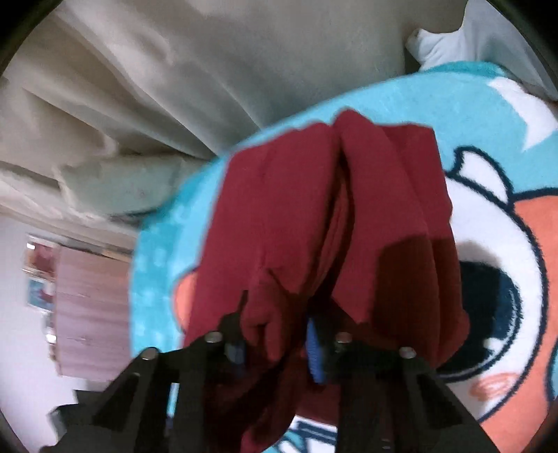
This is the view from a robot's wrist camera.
How distant is the point at 115,106 from the point at 213,176? [cm] Round it. Digits only.

21

Pick the nearer of the point at 334,212 and the point at 213,176.

point at 334,212

Tell me if the point at 115,106 is nearer to the camera than 10 cm. Write 1 for yes and 0 for no.

0

Depth estimate for the point at 119,92, please. [cm] Round it. Digits only.

19

what depth is the point at 181,135 at
[cm] Round it. Digits only.

33

I need to know if the point at 174,242 is closer than 70 cm to the camera. Write 1 for yes and 0 for no.

1

Estimate depth: the point at 204,72. [cm] Round it. Digits only.

20

I'm wondering how far the point at 119,92 is from the point at 174,242. [cm] Round it. Digits only.

29

